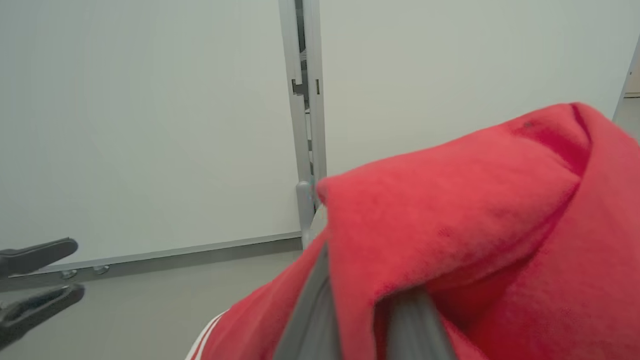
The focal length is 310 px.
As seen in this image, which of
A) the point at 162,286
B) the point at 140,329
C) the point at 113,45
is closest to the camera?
the point at 113,45

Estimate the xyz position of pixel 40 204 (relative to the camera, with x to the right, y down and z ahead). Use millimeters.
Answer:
(-661, 57, 782)

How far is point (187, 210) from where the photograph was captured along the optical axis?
0.84 m

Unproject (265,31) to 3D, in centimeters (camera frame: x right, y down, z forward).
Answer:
(-11.8, -32.6, 69.7)

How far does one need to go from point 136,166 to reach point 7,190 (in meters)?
0.29

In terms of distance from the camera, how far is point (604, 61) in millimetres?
798

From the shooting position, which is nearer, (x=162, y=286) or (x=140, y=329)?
(x=140, y=329)

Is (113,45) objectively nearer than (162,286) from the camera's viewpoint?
Yes

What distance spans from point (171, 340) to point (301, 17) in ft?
2.52

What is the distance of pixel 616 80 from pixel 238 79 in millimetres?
1078

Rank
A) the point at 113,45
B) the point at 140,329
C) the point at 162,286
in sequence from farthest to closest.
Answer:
the point at 162,286
the point at 140,329
the point at 113,45

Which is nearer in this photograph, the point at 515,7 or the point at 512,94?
the point at 515,7

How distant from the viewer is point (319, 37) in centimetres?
70.9

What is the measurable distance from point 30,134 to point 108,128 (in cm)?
15.8

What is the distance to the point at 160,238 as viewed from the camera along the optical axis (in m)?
0.86

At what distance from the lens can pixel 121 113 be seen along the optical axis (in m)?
0.73

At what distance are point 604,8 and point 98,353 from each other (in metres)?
1.49

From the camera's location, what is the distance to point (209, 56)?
704 mm

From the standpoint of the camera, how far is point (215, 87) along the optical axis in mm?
730

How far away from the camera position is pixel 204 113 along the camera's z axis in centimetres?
75.0

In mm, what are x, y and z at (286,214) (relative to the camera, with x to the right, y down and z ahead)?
(-92, 99, 884)

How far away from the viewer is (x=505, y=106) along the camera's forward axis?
0.82 meters

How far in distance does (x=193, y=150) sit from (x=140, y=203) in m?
0.20
